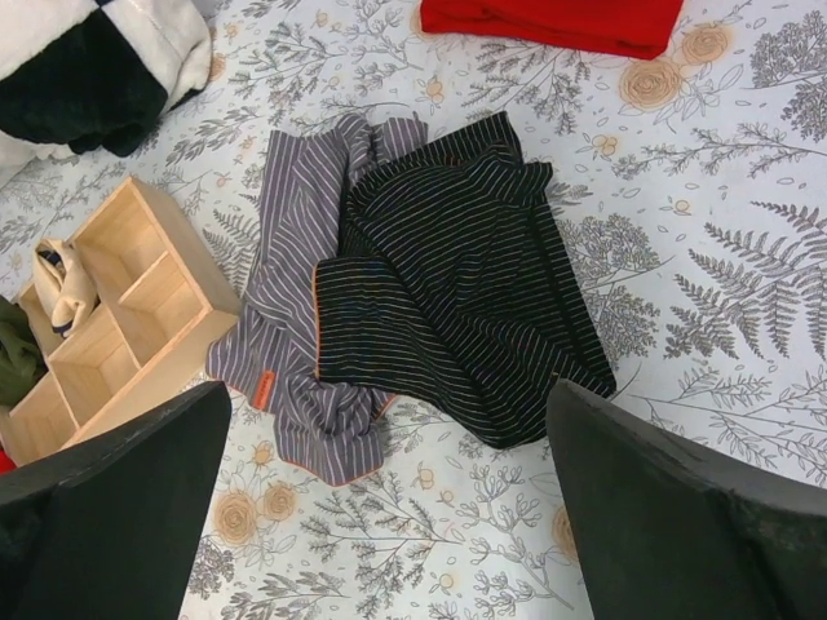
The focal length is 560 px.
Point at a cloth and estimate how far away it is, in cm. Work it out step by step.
Position in the image: (456, 328)
Edge pixels: (401, 158), (485, 442)
Size in pixels = √((485 - 401)² + (442 - 158)²) = 296 px
Physical size ≈ 20.2 cm
Depth = focal length · physical size / size in pixels = 560 · 20.2 / 296 = 38.2 cm
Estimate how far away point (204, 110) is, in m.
0.529
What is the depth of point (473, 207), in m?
0.360
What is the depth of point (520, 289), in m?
0.380
